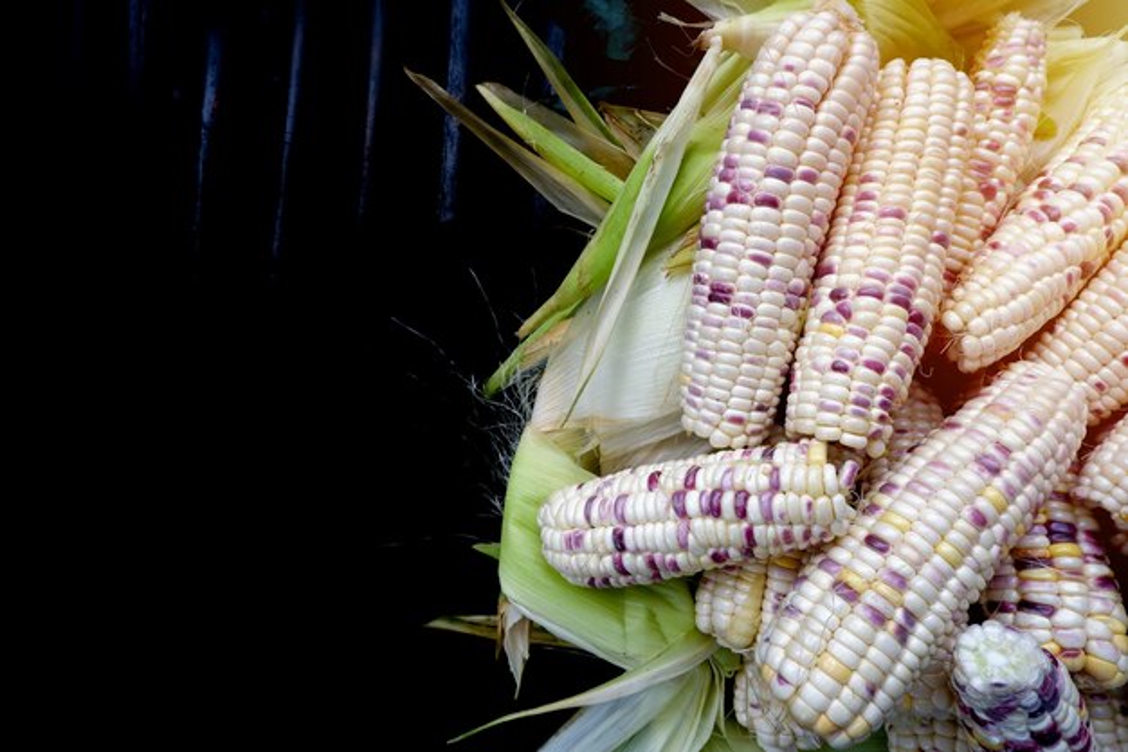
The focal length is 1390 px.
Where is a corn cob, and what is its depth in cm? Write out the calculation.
Location: (883, 260)
Edges: (833, 440), (937, 62)
Apparent size = sqrt((937 - 833)**2 + (440 - 62)**2) = 392 px
True size ~ 15.0 cm
Depth = focal length * true size / apparent size = 1390 * 15.0 / 392 = 53.2 cm
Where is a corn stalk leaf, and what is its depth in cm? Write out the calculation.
Location: (645, 211)
Edges: (573, 403), (714, 45)
Apparent size = sqrt((714 - 573)**2 + (403 - 45)**2) = 385 px
True size ~ 15.6 cm
Depth = focal length * true size / apparent size = 1390 * 15.6 / 385 = 56.3 cm
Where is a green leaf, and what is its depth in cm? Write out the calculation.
Location: (566, 601)
Edges: (509, 480), (647, 659)
Apparent size = sqrt((647 - 509)**2 + (659 - 480)**2) = 226 px
True size ~ 9.7 cm
Depth = focal length * true size / apparent size = 1390 * 9.7 / 226 = 59.7 cm
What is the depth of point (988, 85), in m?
0.562
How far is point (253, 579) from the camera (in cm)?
69.2
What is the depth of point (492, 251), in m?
0.712
